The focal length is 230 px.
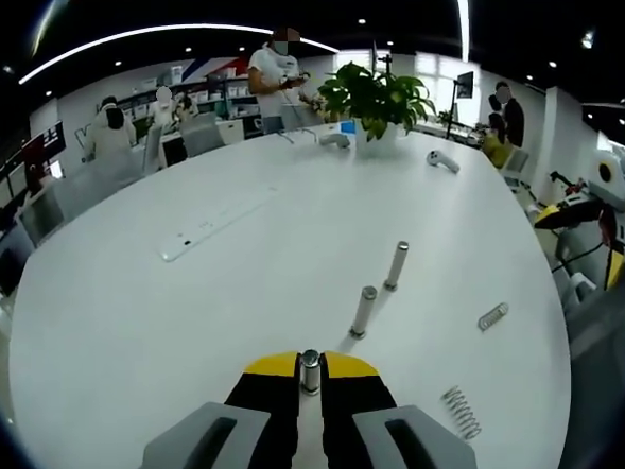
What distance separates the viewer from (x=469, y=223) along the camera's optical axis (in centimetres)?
36.3

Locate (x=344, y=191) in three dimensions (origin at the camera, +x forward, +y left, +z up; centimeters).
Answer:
(45.8, -6.6, 9.0)

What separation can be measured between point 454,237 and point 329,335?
274 mm

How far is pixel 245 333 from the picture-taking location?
7.48 inches

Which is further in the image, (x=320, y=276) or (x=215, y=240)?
(x=215, y=240)

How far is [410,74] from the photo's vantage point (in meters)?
4.219

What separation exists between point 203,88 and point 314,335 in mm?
6080

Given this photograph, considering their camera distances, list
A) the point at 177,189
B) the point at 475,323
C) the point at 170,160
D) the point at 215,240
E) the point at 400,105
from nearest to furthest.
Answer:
the point at 475,323 → the point at 215,240 → the point at 177,189 → the point at 400,105 → the point at 170,160

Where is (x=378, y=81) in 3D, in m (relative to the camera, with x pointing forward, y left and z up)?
(0.563, -0.201, 0.484)

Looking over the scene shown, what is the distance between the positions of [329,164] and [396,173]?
191 mm

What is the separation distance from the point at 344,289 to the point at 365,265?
48mm

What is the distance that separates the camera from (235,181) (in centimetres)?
52.3

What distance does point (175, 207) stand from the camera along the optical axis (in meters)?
0.425

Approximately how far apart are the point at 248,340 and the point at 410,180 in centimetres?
52.5

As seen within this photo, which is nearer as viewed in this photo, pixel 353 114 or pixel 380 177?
pixel 380 177

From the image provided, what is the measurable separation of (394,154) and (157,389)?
908 mm

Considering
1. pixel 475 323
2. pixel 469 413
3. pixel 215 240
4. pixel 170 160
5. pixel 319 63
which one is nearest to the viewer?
pixel 469 413

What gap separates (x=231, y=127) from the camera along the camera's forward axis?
2829 millimetres

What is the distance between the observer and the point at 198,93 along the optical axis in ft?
13.717

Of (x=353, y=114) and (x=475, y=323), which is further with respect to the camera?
(x=353, y=114)

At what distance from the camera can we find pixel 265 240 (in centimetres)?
31.6

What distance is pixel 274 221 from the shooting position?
360 millimetres

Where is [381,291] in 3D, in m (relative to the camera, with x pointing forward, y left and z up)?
(0.234, -0.076, -0.062)
